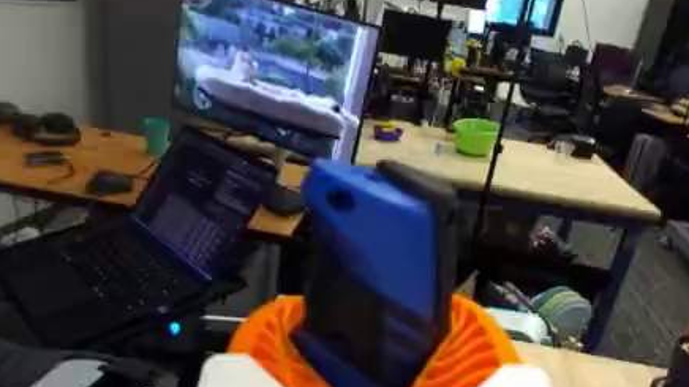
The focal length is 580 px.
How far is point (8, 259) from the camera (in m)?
0.95
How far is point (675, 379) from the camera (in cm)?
78.3
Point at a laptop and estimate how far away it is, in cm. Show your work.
Pixel: (95, 278)
Endpoints: (28, 325), (271, 165)
Size in pixels = sqrt((271 - 28)^2 + (325 - 165)^2) = 291 px
Real size ≈ 42.5 cm
Depth = focal length * real size / size in pixels = 580 * 42.5 / 291 = 84.7 cm
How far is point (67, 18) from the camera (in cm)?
305.1
